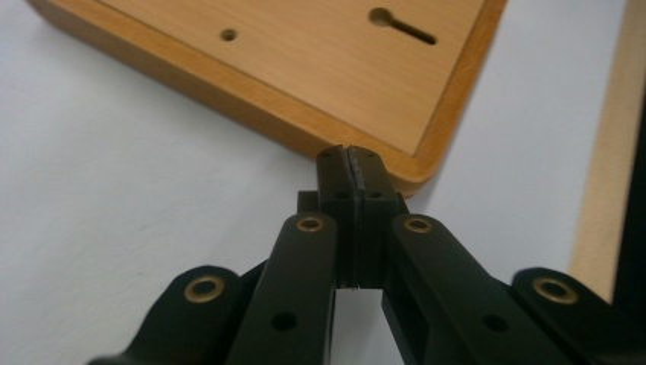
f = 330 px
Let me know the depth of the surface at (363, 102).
About 0.112 m from the camera.

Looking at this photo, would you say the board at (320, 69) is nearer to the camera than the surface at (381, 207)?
Nope.

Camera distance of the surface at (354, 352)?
0.103 m from the camera.

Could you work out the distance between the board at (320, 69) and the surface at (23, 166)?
Just about 0.110 m.

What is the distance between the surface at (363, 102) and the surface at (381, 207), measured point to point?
~0.047 m

